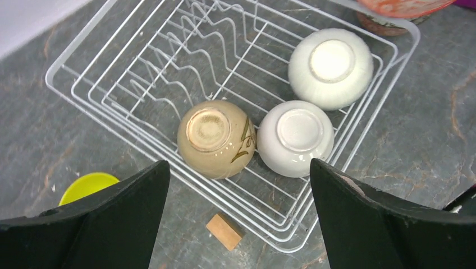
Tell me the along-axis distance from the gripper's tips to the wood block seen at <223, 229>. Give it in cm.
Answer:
3.3 cm
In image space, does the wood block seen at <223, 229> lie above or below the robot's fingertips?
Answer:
Below
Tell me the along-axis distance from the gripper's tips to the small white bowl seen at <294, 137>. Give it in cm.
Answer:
11.3 cm
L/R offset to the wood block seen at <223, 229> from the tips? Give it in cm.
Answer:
2.3 cm left
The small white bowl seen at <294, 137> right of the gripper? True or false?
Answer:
True
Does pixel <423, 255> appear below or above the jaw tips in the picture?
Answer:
Below
